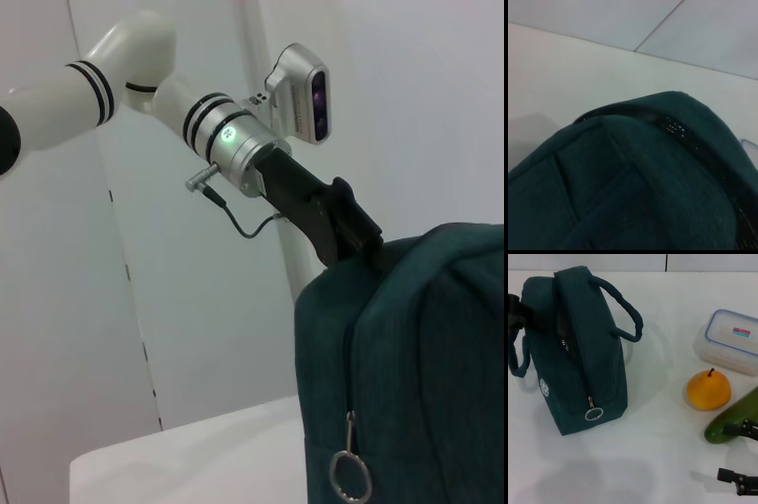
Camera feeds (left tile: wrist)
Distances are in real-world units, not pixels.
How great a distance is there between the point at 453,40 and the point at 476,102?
81 millimetres

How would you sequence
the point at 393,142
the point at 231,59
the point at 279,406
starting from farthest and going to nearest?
the point at 231,59 > the point at 393,142 > the point at 279,406

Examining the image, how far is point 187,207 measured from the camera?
4.678 ft

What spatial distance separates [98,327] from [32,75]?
1.871ft

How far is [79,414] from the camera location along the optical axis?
141.5cm

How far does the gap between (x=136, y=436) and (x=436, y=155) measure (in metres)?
0.97

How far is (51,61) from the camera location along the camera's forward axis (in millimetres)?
1368

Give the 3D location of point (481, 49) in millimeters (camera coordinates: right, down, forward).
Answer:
(259, -230, 737)

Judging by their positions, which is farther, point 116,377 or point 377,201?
point 116,377

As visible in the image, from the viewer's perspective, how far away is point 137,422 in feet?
4.81

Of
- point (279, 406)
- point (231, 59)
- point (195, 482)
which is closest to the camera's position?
point (195, 482)

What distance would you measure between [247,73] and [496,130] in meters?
0.73

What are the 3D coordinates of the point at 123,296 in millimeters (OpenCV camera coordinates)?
(-295, 103, 1449)

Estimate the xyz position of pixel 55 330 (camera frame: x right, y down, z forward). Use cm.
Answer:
(-43.9, 17.4, 140.5)

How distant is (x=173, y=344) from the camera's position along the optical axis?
57.66 inches

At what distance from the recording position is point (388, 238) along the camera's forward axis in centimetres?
101.0

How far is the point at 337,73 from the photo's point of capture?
3.466ft

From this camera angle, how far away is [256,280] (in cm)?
145.3

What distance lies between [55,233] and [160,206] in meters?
0.24

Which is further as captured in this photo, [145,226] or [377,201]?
[145,226]

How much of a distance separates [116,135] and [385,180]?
2.171ft

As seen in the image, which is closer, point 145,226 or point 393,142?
point 393,142

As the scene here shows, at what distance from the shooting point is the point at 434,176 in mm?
868
